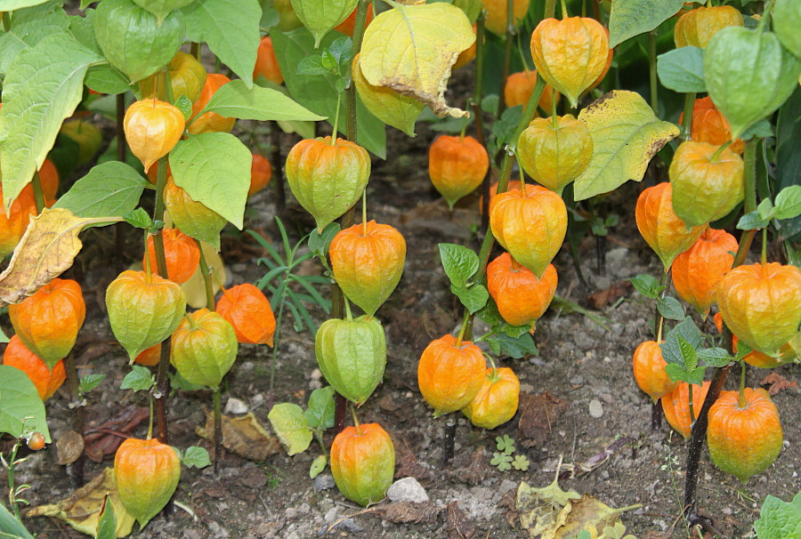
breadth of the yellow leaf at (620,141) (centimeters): 5
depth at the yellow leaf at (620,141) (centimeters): 70
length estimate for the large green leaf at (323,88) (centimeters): 11
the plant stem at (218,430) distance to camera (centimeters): 80
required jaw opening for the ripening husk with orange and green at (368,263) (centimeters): 5
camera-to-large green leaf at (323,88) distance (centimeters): 80
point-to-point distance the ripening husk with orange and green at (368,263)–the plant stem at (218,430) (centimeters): 17
